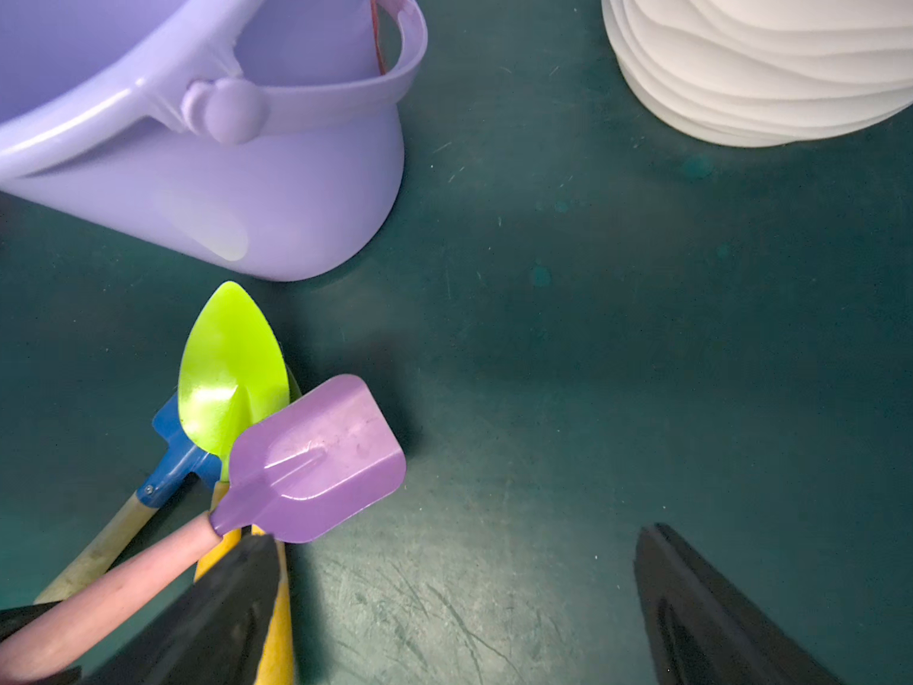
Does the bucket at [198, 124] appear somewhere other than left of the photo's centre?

no

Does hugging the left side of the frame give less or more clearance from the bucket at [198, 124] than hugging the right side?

less

